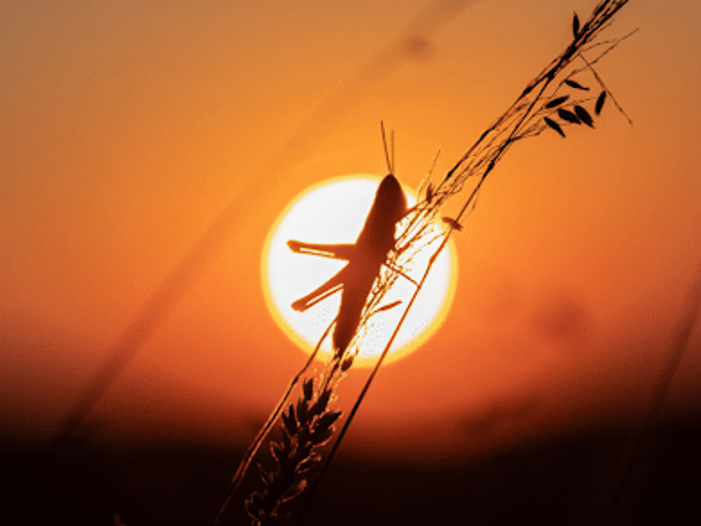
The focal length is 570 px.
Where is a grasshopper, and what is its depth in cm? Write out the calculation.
Pixel: (358, 261)
Edge pixels: (335, 350), (396, 178)
Apparent span = sqrt((396 - 335)^2 + (350 - 178)^2) = 182 px
Real span: about 3.2 cm
Distance = focal length * real span / apparent span = 570 * 3.2 / 182 = 10.0 cm
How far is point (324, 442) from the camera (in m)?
0.076
